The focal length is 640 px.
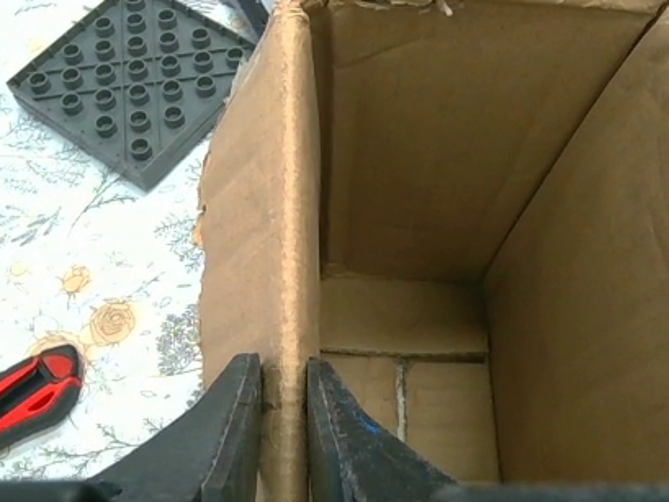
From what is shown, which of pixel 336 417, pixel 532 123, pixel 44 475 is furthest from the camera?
pixel 44 475

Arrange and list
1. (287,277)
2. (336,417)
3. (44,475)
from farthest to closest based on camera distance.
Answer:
(44,475), (287,277), (336,417)

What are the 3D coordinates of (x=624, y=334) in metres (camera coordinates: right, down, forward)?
(0.088, 0.026, 0.199)

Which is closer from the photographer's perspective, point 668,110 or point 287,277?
point 287,277

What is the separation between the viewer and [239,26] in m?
0.488

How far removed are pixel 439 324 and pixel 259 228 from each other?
201mm

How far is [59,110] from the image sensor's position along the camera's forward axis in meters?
0.426

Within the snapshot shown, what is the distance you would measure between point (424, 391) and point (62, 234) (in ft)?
0.798

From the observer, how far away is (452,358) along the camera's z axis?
34.0cm

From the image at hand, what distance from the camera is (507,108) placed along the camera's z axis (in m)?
0.218

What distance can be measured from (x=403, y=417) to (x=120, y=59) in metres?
0.310

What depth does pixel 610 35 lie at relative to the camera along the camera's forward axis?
19.0 cm

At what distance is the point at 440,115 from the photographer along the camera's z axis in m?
0.222

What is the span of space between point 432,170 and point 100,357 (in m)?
0.223

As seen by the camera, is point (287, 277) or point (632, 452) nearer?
point (287, 277)

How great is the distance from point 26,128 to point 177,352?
0.206 metres

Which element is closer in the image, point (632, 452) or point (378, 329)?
point (632, 452)

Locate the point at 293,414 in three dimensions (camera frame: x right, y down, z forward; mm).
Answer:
(-9, 34, 132)

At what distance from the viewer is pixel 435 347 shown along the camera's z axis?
0.341m

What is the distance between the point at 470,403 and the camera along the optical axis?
0.330 meters

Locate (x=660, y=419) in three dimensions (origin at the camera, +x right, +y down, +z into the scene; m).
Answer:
(0.089, 0.046, 0.178)

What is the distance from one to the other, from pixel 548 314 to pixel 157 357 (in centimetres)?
21.6

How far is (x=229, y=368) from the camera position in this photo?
0.133m
